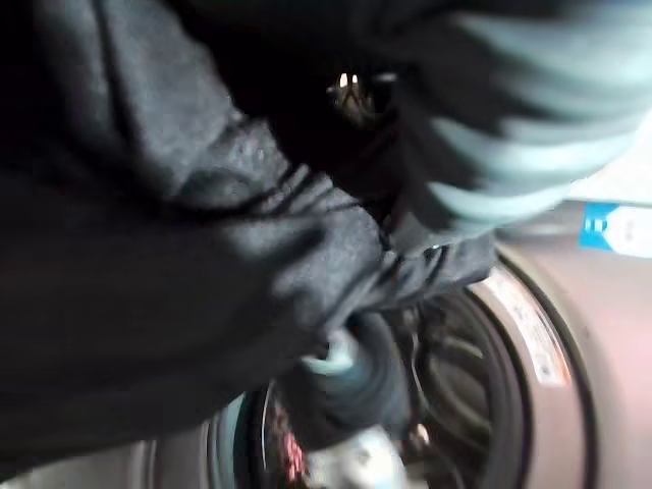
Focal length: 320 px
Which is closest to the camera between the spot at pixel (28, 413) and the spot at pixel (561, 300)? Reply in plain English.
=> The spot at pixel (28, 413) is closer to the camera.
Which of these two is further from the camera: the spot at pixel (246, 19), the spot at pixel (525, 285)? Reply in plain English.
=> I'd go with the spot at pixel (525, 285).
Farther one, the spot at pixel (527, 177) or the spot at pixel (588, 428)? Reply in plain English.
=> The farther one is the spot at pixel (588, 428).
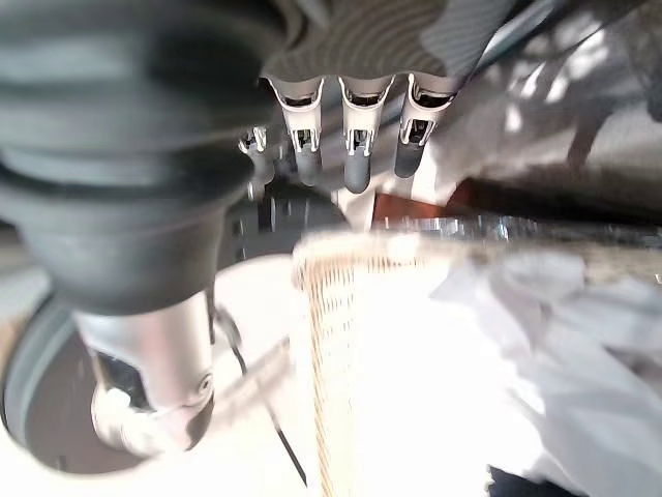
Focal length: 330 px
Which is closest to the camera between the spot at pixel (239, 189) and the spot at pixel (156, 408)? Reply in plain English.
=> The spot at pixel (239, 189) is closer to the camera.
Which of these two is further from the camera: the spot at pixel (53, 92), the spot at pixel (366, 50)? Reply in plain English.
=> I'd go with the spot at pixel (366, 50).
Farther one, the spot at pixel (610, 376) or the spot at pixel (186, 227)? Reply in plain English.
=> The farther one is the spot at pixel (610, 376).
